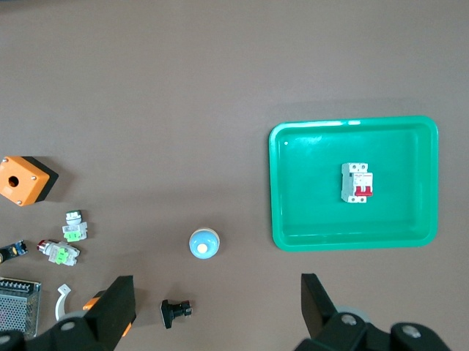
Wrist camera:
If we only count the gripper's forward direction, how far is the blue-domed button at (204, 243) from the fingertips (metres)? 0.404
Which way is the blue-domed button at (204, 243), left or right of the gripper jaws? left
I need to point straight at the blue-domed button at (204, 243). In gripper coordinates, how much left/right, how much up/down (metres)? left by 0.051 and down by 0.125
